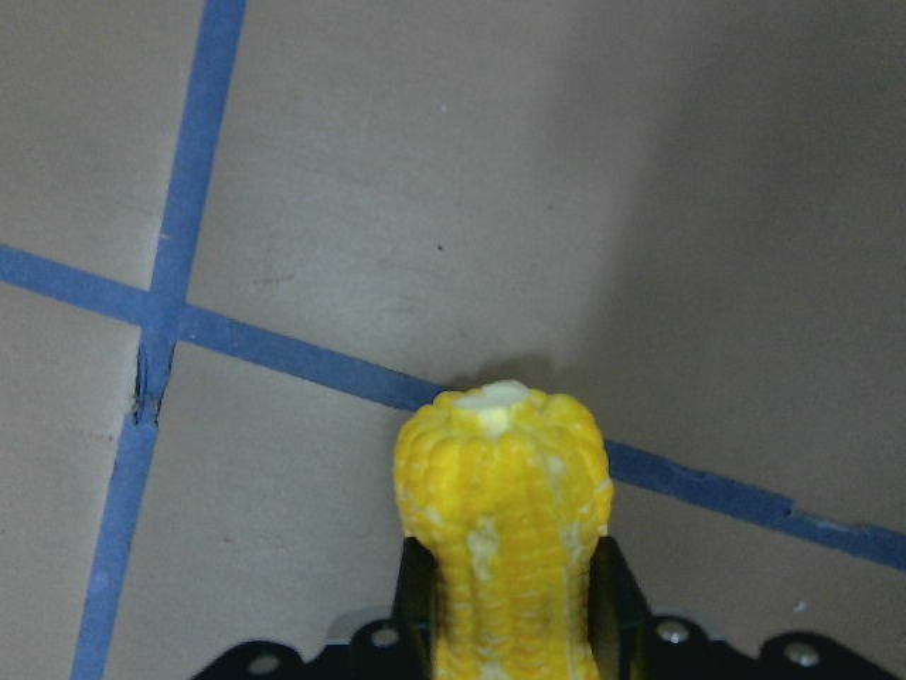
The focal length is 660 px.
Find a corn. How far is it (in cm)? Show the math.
Location: (501, 482)
Edges: (404, 530), (606, 530)
Size in the image = 606 - 404 = 202 px
Physical size ≈ 4.3 cm
Depth = focal length × physical size / size in the image = 660 × 4.3 / 202 = 14.0 cm
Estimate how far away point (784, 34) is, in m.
0.149
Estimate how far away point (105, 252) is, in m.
0.170
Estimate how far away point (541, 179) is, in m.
0.160
